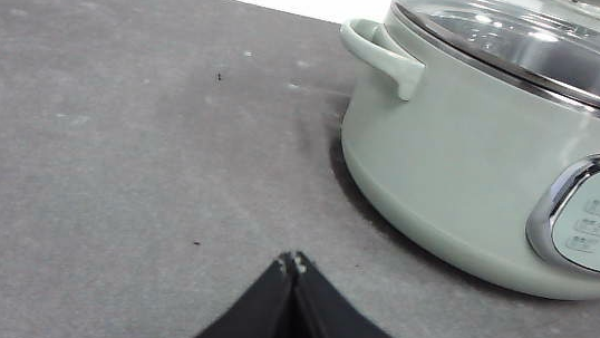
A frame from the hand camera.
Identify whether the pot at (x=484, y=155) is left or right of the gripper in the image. right
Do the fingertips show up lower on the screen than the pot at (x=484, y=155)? yes
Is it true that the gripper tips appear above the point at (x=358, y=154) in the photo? no
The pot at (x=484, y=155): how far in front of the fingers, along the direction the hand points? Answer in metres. 0.156 m
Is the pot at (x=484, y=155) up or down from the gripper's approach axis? down
